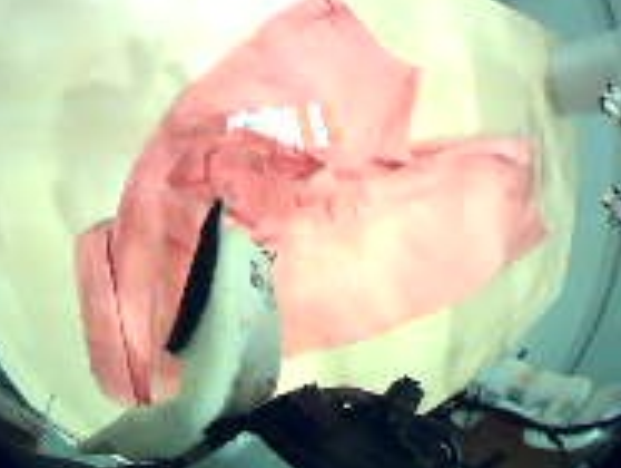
[request] Which of point [205, 28] and point [328, 262] is the camera farther from?
[reply] point [328, 262]
[request] Is it the case that point [111, 155] is closer to the camera than point [489, 105]?
[reply] yes
[request] For this image, is point [161, 81] less than 30 centimeters away from the camera?
[reply] yes
[request] distance point [328, 262] and point [489, 105]
I need it in centimeters. Number only.
[reply] 30.6
